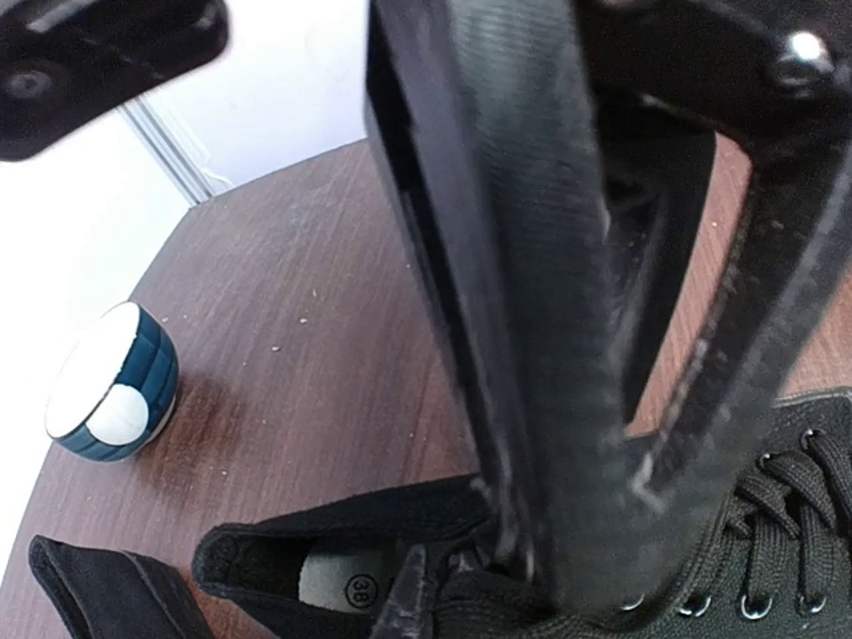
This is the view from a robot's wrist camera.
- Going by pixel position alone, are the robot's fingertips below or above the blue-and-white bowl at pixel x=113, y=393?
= below
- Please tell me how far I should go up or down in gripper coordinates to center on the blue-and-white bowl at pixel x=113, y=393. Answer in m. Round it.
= 0.03 down
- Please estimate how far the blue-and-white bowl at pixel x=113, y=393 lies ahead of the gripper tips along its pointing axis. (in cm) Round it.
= 11
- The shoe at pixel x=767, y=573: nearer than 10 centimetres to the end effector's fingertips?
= yep
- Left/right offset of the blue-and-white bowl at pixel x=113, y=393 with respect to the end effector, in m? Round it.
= 0.19 to the left
